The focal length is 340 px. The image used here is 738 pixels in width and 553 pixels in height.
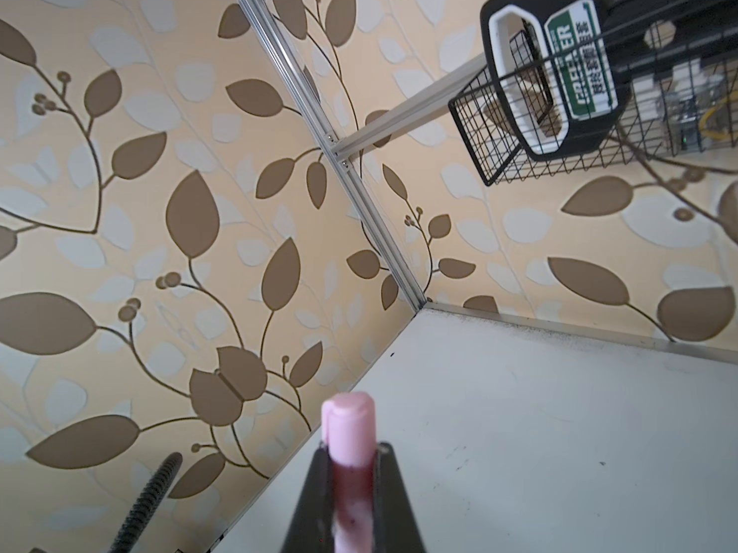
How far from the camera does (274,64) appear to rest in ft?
2.310

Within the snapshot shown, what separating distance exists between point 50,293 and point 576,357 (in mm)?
844

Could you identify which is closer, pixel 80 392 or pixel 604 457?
pixel 604 457

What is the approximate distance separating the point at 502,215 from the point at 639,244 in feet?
0.602

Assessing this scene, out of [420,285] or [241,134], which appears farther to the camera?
[420,285]

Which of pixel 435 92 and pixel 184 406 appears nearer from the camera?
pixel 435 92

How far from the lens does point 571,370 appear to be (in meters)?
0.522

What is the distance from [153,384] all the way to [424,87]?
2.231 feet

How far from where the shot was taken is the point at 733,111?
7.80 inches

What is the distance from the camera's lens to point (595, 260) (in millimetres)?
503

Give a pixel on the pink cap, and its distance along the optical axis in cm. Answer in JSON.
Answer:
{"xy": [349, 425], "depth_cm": 8.2}

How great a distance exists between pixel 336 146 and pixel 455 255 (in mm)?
341

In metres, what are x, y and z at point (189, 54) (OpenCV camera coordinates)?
(-0.343, -0.397, 0.615)

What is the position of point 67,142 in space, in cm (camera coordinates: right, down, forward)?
(-49.8, -20.7, 52.2)

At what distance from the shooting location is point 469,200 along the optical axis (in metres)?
0.601

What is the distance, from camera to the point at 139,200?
1.904 feet

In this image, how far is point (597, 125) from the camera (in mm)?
257

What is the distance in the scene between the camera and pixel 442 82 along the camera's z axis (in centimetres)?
47.3
